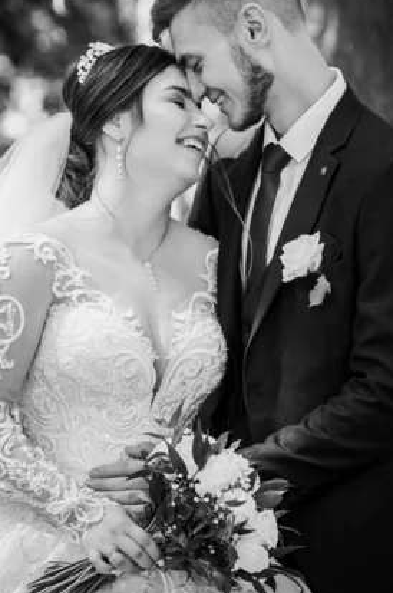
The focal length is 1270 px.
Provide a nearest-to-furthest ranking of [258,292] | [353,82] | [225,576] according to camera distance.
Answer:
[225,576] → [258,292] → [353,82]

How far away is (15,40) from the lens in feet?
32.7

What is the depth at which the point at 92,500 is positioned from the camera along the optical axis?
361 cm

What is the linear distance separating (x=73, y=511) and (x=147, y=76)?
1346mm

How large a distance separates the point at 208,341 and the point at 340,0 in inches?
84.5

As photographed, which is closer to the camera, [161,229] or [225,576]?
[225,576]

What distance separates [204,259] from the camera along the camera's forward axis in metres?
4.17

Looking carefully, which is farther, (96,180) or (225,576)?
(96,180)

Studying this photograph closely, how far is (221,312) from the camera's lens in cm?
407

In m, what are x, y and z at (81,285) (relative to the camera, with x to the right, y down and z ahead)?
(-0.34, -0.03, 3.76)

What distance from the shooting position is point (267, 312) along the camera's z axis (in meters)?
3.78

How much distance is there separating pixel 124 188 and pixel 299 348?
30.3 inches

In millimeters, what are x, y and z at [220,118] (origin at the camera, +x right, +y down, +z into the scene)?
(86, -646, 4614)

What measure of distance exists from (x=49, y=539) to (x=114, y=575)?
29 centimetres

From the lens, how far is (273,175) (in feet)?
13.1

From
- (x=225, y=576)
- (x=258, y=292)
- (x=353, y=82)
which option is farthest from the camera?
(x=353, y=82)

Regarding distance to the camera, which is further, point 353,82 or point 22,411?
point 353,82

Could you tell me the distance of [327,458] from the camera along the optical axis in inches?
143

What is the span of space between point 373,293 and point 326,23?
7.06 ft

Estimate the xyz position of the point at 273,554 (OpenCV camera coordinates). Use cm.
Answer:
(20, 69, 339)

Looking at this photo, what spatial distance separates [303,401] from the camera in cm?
376

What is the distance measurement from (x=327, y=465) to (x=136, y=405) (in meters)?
0.59

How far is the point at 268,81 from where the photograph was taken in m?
3.91
